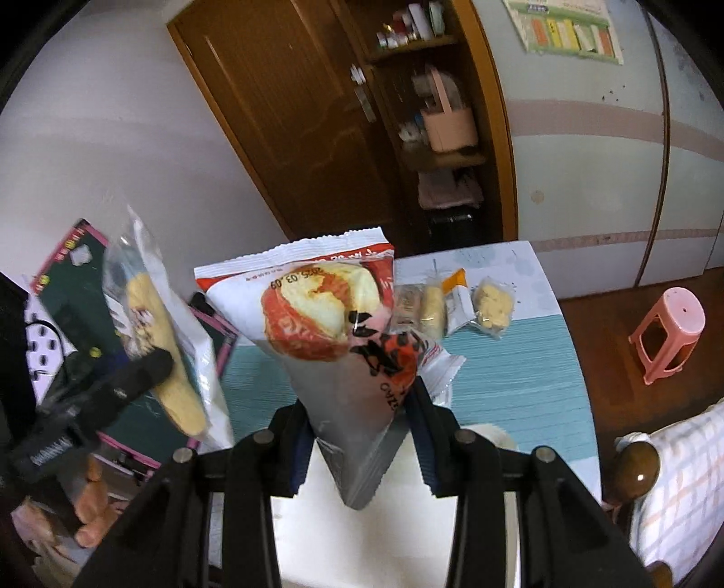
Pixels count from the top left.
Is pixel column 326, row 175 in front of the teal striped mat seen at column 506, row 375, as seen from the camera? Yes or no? No
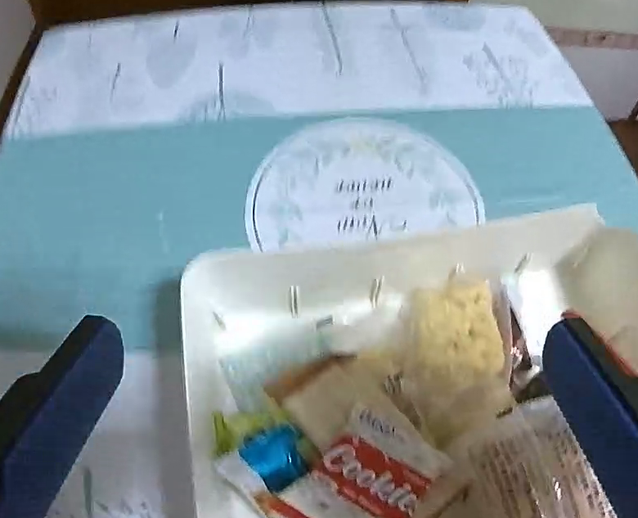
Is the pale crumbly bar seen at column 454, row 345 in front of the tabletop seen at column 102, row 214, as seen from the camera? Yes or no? Yes
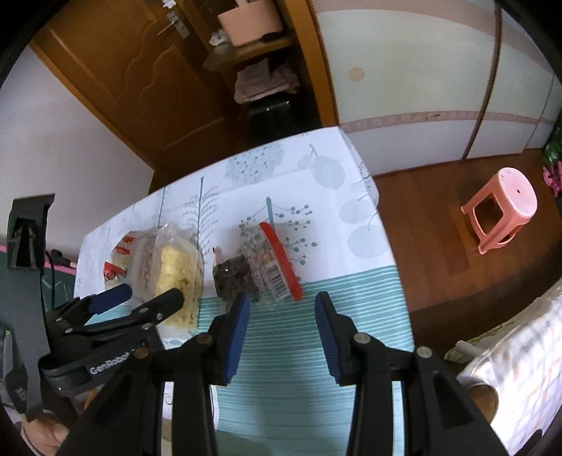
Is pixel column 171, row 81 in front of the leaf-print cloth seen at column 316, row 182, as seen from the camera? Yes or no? No
